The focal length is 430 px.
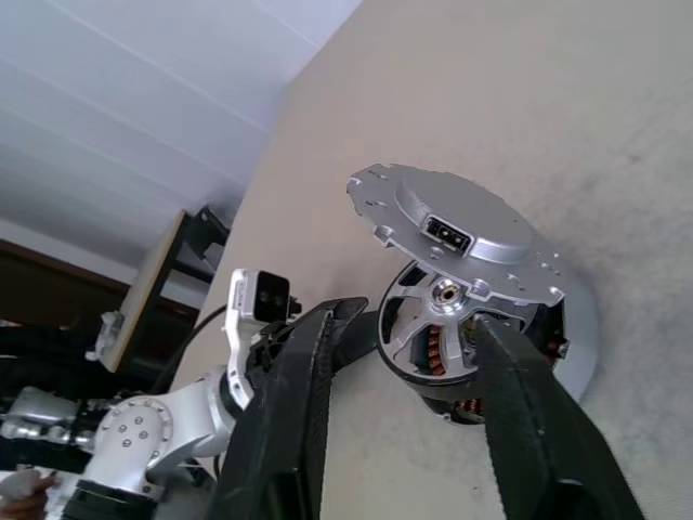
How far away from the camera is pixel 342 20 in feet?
2.604

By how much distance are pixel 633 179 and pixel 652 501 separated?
13.7cm

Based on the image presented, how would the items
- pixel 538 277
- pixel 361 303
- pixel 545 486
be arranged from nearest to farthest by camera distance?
pixel 545 486 → pixel 538 277 → pixel 361 303

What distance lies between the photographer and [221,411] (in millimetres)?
295

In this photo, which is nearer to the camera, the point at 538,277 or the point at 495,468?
the point at 495,468

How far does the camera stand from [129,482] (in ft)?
0.937

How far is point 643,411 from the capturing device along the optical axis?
0.164 meters

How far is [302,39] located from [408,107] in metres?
0.545

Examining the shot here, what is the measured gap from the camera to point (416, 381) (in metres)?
0.182

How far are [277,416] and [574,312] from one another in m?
0.150

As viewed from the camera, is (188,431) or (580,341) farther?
(188,431)

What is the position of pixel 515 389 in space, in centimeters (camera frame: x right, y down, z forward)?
(3.1, 2.4, 7.6)

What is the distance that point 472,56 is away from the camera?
37.2cm

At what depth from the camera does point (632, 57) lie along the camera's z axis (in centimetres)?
23.4

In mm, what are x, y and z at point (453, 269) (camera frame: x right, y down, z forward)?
(36, 4, 142)

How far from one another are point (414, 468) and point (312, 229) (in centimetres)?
30.9

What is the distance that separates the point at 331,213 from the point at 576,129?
271 millimetres

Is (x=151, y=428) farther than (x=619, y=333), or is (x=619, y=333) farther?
(x=151, y=428)

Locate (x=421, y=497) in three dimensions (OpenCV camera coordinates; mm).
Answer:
(42, 128, 227)

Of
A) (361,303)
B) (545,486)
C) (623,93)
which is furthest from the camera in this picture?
(361,303)

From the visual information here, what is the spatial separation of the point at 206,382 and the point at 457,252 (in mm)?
233

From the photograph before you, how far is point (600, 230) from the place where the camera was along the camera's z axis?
20.7cm

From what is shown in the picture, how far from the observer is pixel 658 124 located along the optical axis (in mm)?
205
